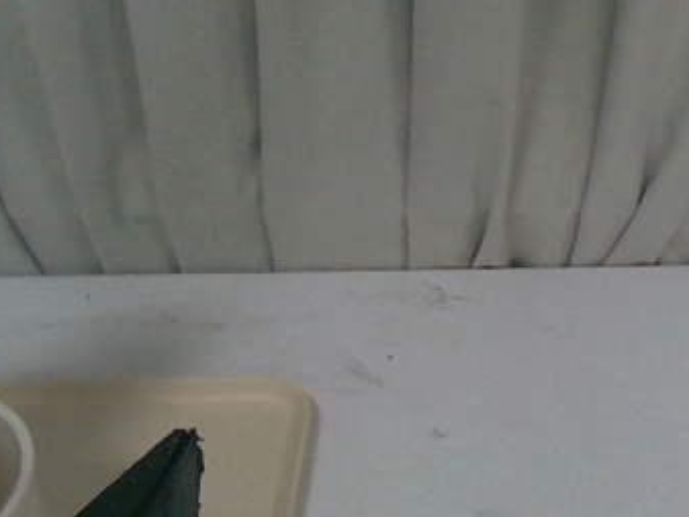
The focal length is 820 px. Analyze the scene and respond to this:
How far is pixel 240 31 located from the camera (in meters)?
0.512

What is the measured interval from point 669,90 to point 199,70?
11.93 inches

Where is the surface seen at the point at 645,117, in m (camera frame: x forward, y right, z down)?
(0.522, 0.199, -0.094)

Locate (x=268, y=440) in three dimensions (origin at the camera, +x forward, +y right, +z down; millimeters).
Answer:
(484, -43, 106)

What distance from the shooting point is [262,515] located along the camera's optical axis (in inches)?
17.11

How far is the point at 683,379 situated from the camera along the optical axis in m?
0.504

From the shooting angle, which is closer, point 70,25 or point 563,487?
point 563,487

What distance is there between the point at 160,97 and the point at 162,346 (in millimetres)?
168

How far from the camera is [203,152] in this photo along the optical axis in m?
0.567

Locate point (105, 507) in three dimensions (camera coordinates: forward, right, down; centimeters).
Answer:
(8.6, -2.4, 2.6)

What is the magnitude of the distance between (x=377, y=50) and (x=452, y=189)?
0.114 meters

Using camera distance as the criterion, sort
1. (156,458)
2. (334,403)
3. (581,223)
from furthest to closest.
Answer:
1. (581,223)
2. (334,403)
3. (156,458)

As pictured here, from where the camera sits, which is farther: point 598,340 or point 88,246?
point 88,246

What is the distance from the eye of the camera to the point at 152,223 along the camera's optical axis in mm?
623

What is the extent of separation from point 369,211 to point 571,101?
16.4 centimetres

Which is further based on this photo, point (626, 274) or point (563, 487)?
point (626, 274)

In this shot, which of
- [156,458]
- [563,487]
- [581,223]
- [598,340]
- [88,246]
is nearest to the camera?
[156,458]

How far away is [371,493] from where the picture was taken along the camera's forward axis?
0.443m

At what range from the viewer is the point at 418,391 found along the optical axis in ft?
1.687

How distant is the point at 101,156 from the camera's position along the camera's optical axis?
58.1 centimetres

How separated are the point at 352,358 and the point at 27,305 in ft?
0.837

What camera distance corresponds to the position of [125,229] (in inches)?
24.69

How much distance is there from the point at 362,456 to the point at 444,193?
20.2 centimetres
